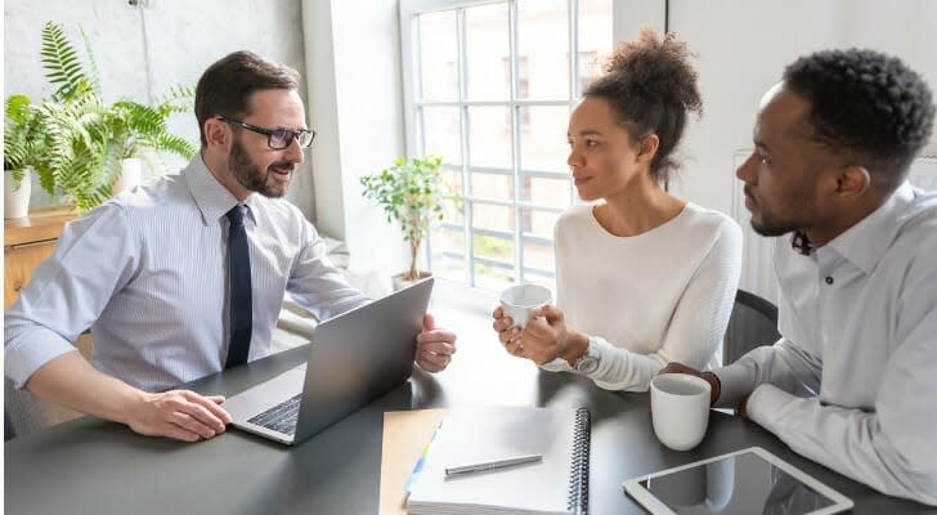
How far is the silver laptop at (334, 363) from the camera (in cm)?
121.4
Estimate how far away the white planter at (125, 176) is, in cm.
251.0
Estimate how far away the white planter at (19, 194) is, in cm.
233.2
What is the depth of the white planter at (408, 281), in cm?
326.6
